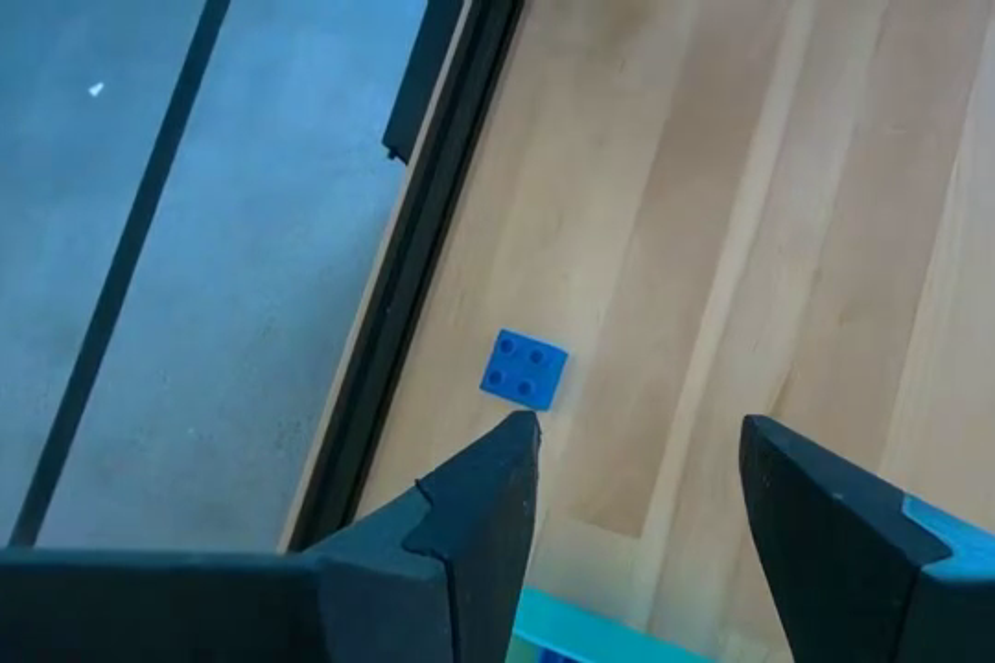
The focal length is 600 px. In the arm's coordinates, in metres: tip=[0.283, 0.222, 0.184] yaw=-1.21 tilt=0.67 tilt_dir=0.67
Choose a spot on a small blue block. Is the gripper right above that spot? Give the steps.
Small blue block: at (524, 369)
Spot straight below the gripper: (702, 484)
Gap right in the picture ≈ -0.081 m
Gap up in the picture ≈ 0.055 m
Picture right, in the arm's axes = (cos(yaw), sin(yaw)) = (cos(-1.21), sin(-1.21)) = (0.353, -0.936)
Picture up, in the arm's axes = (-sin(yaw), cos(yaw)) = (0.936, 0.353)
Move = gap right · picture right + gap up · picture up = -0.081 · (0.353, -0.936) + 0.055 · (0.936, 0.353) = (0.023, 0.095) m
New position = tip + move = (0.283, 0.222) + (0.023, 0.095) = (0.306, 0.317) m
Length of the move = √(0.023² + 0.095²) = 0.098 m
Lined up (within 0.02 m)? 0.098 ≥ 0.02, so no
